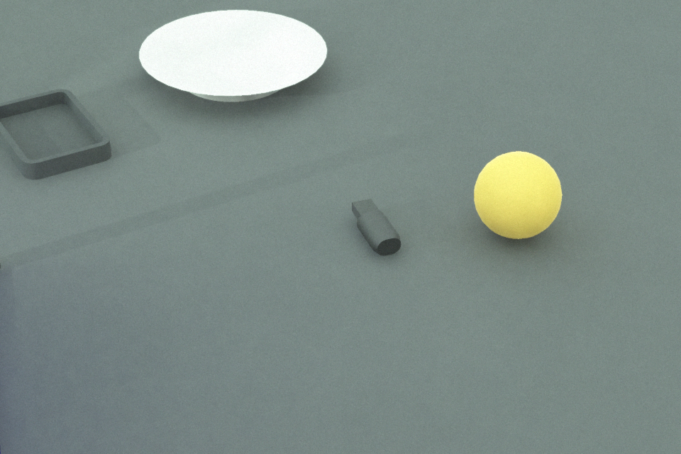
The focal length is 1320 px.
Question: Work out how far the ball at 518,195 is from the camera's viewpoint. In m, please. Leave out the unit.
Answer: 0.797

Question: Compute the depth of the plate at 233,54 in camera coordinates. In m, please. Leave out the unit.
Answer: 1.029

Question: Please tell me the depth of the tray at 51,135 as seen from the camera. In m, please. Leave out the unit.
Answer: 0.926

Question: I'm trying to tell which is farther from the camera, the spot at 172,320 or the spot at 222,170.
Answer: spot at 222,170

